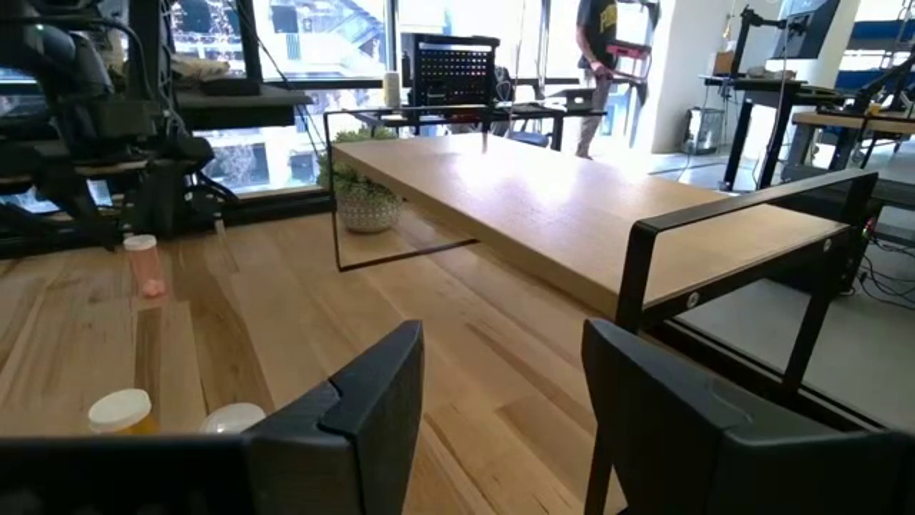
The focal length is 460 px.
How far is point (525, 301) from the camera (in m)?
0.491
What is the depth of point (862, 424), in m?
0.321
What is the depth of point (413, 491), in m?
0.273
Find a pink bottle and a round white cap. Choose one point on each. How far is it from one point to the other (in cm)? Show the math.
Pink bottle: pixel (137, 243), depth: about 45.5 cm
Round white cap: pixel (239, 415), depth: about 24.6 cm
Offset across the image: about 22.7 cm
Depth offset = 45.5 - 24.6 = 20.9 cm
Distance = sqrt(offset across the image^2 + depth offset^2) = sqrt(22.7^2 + 20.9^2) = 30.9 cm
